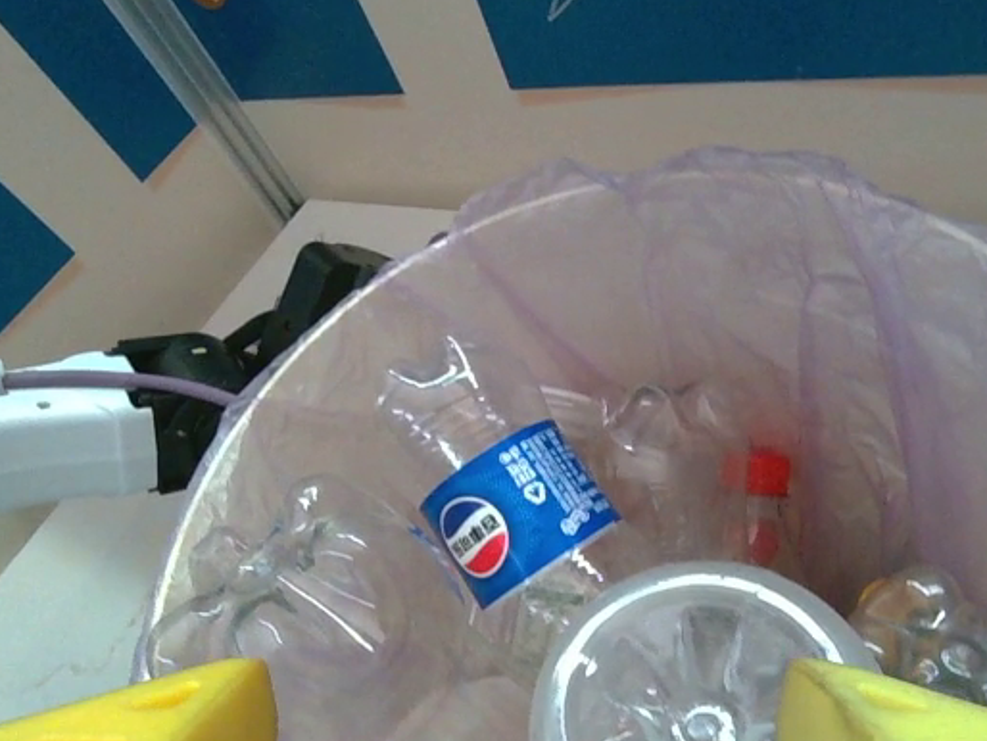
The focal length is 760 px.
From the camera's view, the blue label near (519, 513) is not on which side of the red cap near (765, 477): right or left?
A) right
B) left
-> A
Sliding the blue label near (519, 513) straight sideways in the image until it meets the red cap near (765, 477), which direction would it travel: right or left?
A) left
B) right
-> B
